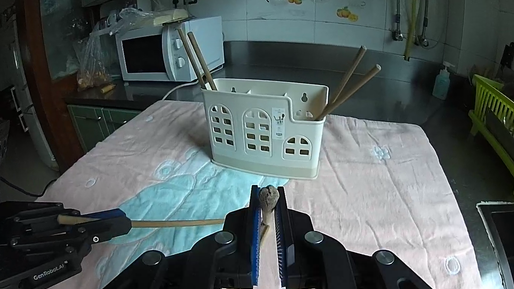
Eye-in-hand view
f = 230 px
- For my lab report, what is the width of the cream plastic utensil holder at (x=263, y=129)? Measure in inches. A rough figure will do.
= 7
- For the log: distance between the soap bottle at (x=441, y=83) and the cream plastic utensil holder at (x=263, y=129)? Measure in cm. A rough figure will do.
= 87
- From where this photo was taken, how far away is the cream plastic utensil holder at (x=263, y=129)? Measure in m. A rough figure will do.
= 0.35
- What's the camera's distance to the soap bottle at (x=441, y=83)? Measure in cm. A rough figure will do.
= 75
